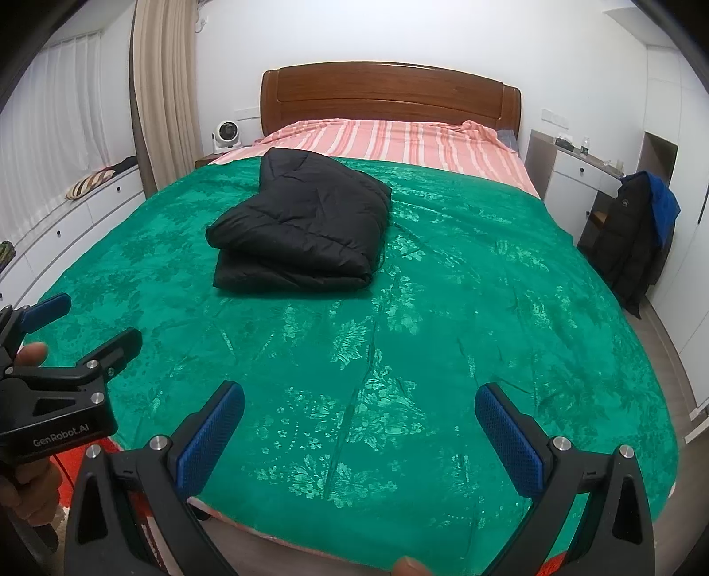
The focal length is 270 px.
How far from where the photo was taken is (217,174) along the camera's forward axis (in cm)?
99.4

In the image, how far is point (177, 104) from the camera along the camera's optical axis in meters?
1.53

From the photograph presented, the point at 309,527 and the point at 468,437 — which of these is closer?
the point at 309,527

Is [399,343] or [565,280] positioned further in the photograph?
[565,280]

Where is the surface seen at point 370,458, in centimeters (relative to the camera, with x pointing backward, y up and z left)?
(-24.0, -14.9, -1.4)

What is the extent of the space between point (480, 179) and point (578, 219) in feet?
3.23

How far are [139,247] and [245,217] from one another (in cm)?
49.0

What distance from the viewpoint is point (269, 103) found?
159.0 centimetres

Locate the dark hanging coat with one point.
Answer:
[624,234]

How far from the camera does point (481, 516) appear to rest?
7.35 inches

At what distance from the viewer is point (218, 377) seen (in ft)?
0.99

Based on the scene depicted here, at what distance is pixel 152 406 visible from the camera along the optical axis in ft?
0.85

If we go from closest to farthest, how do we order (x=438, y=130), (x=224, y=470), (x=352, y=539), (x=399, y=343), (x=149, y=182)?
(x=352, y=539) < (x=224, y=470) < (x=399, y=343) < (x=438, y=130) < (x=149, y=182)

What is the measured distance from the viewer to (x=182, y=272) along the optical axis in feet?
1.56

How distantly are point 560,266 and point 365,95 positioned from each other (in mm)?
1672

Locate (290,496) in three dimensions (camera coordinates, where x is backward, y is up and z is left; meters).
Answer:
(-0.207, -0.179, 0.063)

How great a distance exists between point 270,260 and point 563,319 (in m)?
0.50

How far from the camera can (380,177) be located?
0.94 meters
